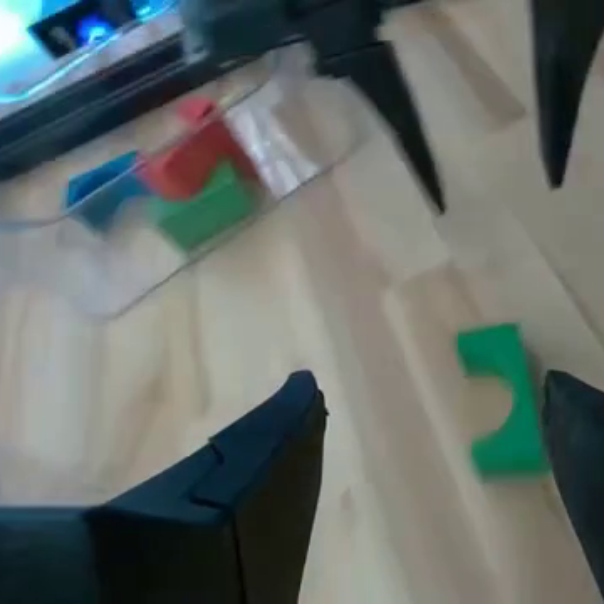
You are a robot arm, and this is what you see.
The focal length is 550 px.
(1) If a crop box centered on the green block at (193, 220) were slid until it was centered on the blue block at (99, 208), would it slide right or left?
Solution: Left.
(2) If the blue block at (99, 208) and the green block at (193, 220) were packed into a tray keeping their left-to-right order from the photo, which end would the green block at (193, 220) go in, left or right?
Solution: Right.
